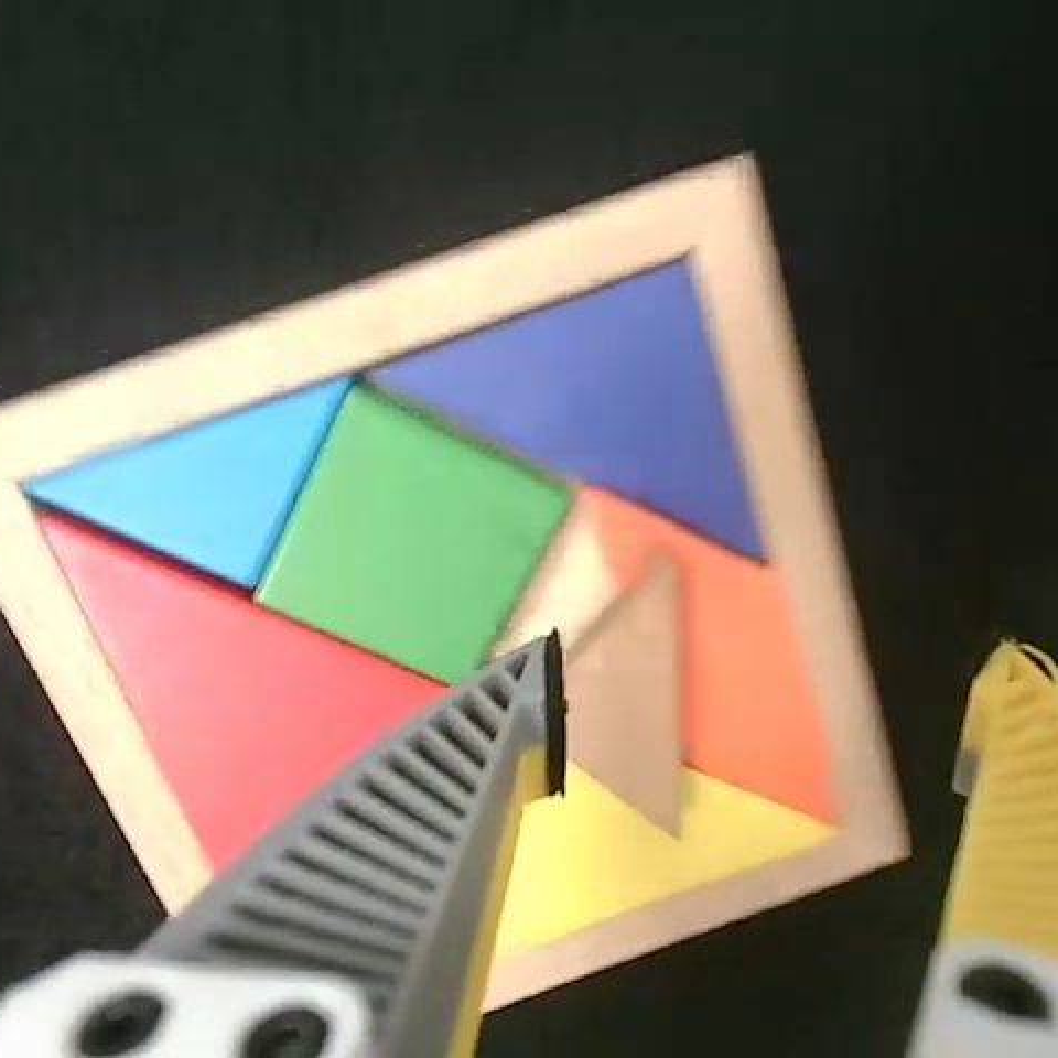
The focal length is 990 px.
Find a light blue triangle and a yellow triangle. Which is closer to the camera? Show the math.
Light blue triangle: at (186, 486), depth ≈ 14.7 cm
Yellow triangle: at (638, 849), depth ≈ 17.4 cm
Depths: 14.7 < 17.4
Closer to the camera: light blue triangle
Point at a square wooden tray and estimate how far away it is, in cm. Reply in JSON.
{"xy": [781, 353], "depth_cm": 15.3}
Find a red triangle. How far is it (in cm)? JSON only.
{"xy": [219, 695], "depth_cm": 15.5}
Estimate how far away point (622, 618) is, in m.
0.16
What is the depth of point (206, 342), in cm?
14.2
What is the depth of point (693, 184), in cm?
14.5
